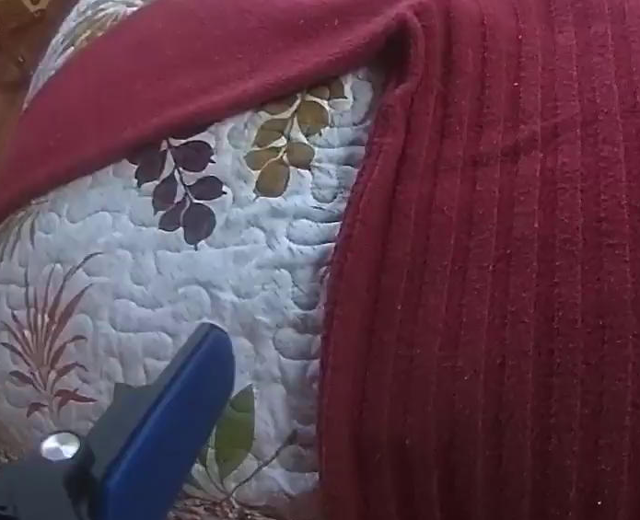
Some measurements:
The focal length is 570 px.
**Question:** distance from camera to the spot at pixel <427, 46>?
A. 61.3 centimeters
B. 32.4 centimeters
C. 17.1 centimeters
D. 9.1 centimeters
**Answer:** B.

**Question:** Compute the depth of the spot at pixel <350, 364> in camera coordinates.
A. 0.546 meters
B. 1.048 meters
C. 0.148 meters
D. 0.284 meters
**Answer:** D.

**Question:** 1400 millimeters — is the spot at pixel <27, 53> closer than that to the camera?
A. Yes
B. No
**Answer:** B.

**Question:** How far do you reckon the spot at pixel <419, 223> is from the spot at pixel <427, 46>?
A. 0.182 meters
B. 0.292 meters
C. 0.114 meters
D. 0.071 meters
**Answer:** C.

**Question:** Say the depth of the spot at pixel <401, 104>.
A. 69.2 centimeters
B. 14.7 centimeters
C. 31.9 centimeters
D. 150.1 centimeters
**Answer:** C.

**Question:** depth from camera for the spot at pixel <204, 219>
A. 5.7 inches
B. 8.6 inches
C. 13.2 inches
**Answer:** C.

